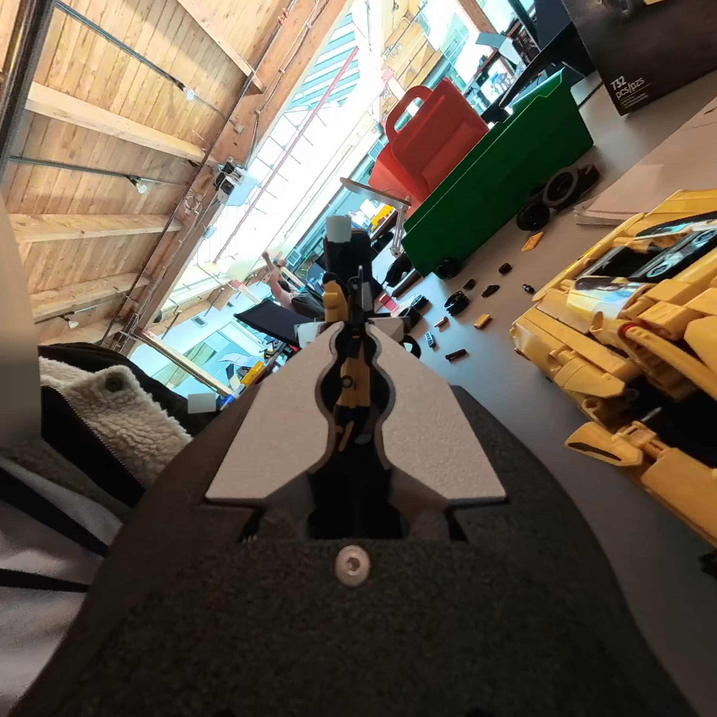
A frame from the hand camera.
Operator: What's the distance to point (617, 137) from the camera position?
Robot: About 37.4 cm from the camera.
Operator: Nearer to camera: point (451, 258), or point (533, 71)?
Robot: Point (451, 258), I think.
Operator: What's the additional depth of point (188, 134) compared with point (549, 634)?
Robot: Approximately 382.4 cm.
Operator: Could you estimate how far point (119, 89) is from the camera?
Robot: Approximately 282.9 cm.
Operator: is the camera less than 1100 cm away from point (314, 86)
Robot: yep
